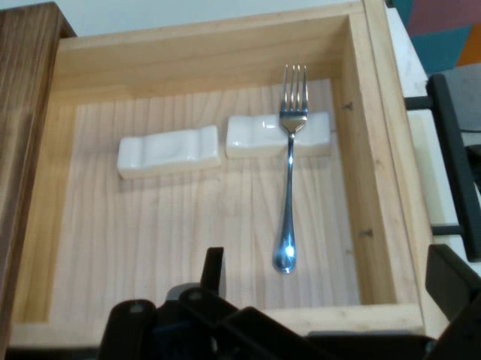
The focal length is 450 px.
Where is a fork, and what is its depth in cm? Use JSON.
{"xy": [293, 116], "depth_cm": 44.3}
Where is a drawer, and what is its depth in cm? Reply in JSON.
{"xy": [110, 240], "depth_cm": 44.6}
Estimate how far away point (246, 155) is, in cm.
45.7
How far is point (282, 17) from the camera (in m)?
0.418
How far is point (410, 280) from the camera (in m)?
0.309
